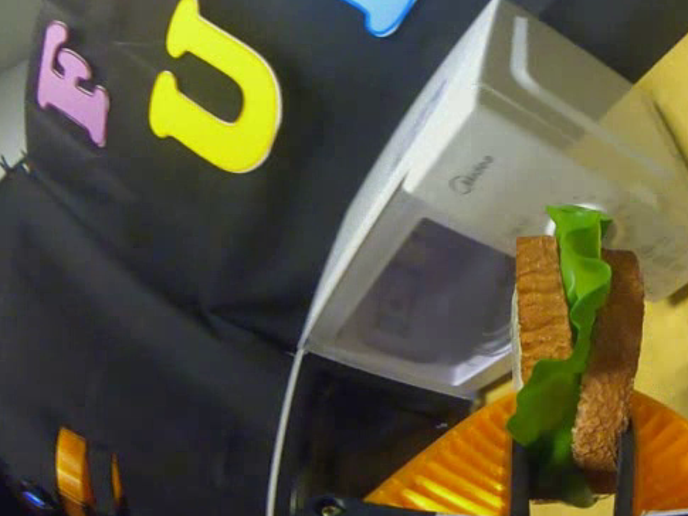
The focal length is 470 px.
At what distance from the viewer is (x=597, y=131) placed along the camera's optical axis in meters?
0.25

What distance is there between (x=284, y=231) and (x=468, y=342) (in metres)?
0.48

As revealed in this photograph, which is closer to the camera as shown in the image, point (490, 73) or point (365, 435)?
point (490, 73)

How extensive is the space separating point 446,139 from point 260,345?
0.89 meters

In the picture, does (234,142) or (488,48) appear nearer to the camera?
(488,48)

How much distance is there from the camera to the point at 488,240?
0.29 metres

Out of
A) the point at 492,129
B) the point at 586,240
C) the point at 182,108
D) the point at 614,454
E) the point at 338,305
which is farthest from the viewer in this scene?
the point at 182,108

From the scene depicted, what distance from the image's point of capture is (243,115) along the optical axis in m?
0.76

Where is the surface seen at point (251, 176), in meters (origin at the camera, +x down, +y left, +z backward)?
(-0.162, 0.185, -0.849)

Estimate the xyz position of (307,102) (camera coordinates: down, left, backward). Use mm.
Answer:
(-281, 79, -727)

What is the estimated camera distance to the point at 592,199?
24.2 centimetres

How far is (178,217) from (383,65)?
59.8 cm

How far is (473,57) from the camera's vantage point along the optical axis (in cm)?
28.0

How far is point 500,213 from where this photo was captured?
27.0 cm

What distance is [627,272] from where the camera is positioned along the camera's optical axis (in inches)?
4.87

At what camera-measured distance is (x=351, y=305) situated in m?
0.45

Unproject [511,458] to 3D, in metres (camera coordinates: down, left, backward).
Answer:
(0.058, -0.035, -0.098)

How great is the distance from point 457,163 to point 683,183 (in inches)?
7.53

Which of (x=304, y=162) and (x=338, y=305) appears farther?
(x=304, y=162)

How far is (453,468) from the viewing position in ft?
0.33

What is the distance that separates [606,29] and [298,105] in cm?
50.4

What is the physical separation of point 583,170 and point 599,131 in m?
0.06

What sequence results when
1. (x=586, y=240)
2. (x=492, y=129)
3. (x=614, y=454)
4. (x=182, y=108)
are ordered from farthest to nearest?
(x=182, y=108) > (x=492, y=129) > (x=586, y=240) > (x=614, y=454)
